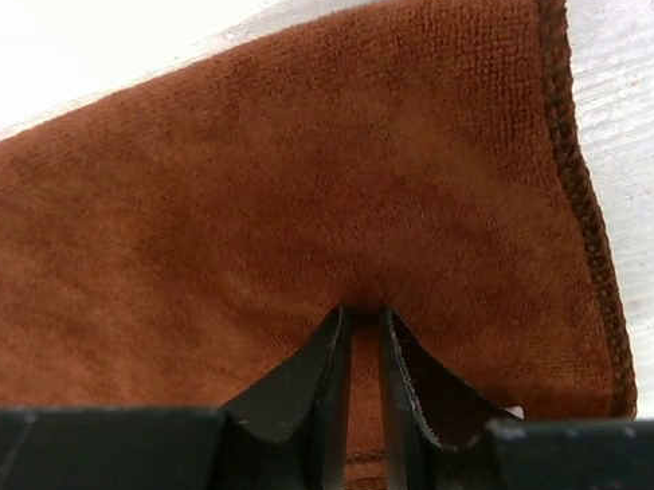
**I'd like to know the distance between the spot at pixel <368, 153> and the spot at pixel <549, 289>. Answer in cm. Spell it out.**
six centimetres

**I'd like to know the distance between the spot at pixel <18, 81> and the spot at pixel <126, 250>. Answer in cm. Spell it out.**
five centimetres

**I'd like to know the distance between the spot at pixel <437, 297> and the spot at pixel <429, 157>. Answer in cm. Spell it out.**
four centimetres

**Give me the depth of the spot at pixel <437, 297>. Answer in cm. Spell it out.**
fourteen centimetres

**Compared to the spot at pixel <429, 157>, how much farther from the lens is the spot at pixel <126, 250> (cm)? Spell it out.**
three centimetres

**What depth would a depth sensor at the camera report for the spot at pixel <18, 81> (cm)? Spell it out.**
fourteen centimetres

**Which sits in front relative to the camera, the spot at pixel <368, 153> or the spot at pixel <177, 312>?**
the spot at pixel <368, 153>

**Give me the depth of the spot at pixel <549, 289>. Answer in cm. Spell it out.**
thirteen centimetres

